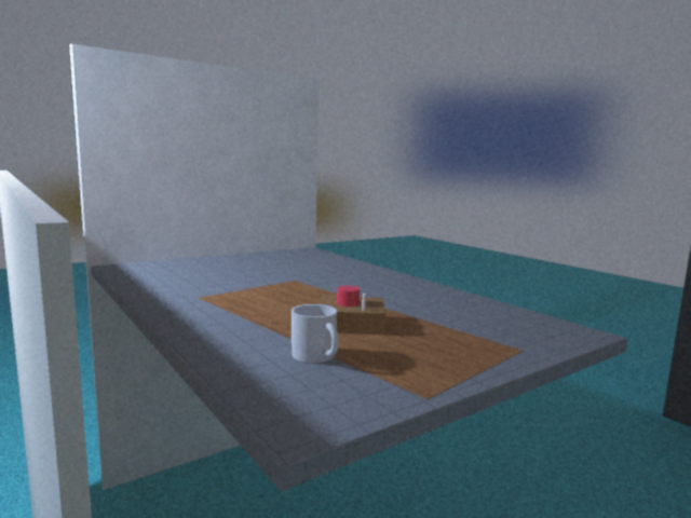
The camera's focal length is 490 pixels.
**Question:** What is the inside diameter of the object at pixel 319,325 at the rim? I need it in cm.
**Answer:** 6.6

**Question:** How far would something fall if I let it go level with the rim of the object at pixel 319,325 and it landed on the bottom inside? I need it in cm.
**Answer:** 7.2

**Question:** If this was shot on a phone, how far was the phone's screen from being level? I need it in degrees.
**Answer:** 79

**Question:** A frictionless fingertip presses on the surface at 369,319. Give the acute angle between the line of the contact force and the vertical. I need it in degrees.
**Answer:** 90

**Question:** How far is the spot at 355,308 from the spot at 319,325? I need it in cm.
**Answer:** 17.8

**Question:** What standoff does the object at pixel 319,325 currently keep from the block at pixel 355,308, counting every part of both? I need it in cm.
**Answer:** 7.1

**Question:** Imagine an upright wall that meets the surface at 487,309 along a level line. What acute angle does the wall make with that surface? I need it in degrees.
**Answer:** 90

